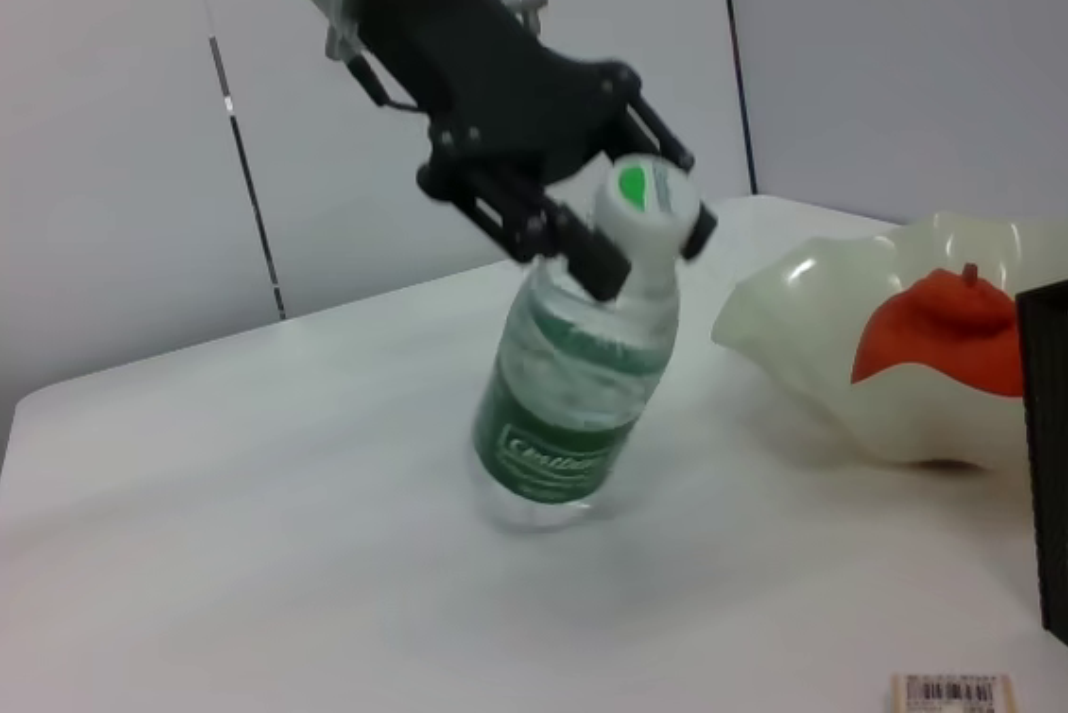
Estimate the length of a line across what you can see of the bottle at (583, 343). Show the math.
Actual size ≈ 6.0 cm
Edges: (510, 310), (660, 378)
Size in pixels = √((660 - 510)² + (378 - 310)²) = 165 px
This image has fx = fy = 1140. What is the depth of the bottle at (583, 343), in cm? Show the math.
Depth = focal length × actual size / size in pixels = 1140 × 6.0 / 165 = 41.5 cm
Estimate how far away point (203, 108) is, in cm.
83.6
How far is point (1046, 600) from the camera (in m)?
0.35
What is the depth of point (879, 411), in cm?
43.5
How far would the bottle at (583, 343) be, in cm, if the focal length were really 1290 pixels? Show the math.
Depth = focal length × actual size / size in pixels = 1290 × 6.0 / 165 = 46.9 cm
